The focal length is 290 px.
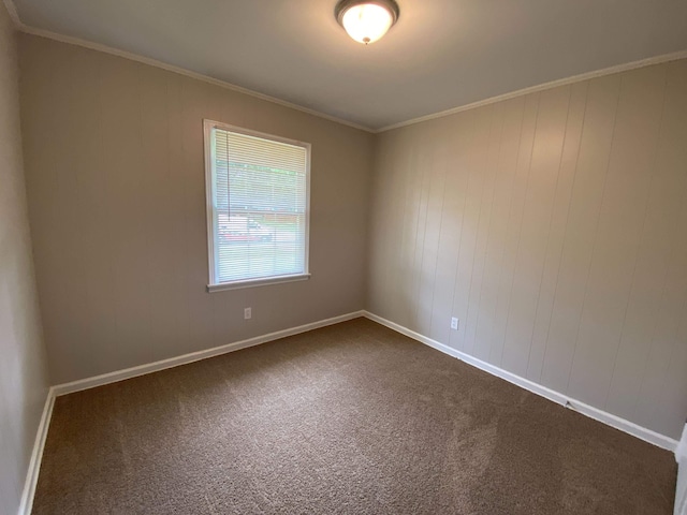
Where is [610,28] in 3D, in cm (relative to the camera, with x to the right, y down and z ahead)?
(140, -121, 152)

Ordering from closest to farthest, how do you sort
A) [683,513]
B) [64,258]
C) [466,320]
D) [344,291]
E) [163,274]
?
[683,513]
[64,258]
[163,274]
[466,320]
[344,291]

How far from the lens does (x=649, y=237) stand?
6.01ft

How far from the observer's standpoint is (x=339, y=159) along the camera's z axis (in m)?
3.32

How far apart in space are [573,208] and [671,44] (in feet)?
3.23

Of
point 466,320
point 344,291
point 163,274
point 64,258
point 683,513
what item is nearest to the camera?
point 683,513

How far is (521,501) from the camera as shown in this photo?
4.69ft

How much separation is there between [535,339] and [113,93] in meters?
3.66

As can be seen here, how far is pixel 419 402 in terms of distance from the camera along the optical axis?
7.08 ft

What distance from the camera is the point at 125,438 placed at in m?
1.71

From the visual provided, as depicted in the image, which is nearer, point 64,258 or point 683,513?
point 683,513

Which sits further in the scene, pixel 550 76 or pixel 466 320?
pixel 466 320

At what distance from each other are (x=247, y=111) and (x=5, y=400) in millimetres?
2428

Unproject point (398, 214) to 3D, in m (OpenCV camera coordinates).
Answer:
(0.64, -0.51, 3.37)

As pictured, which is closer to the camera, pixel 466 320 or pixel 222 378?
pixel 222 378

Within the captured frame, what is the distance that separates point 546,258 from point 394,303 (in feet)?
5.52

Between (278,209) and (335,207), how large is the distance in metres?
0.73

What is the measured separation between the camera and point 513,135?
2398mm

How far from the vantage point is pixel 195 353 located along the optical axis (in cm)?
260

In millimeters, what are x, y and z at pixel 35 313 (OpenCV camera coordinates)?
(-1929, 354, 1816)

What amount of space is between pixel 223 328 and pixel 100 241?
120 centimetres

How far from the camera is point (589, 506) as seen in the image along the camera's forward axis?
4.66 ft

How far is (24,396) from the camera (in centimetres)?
143
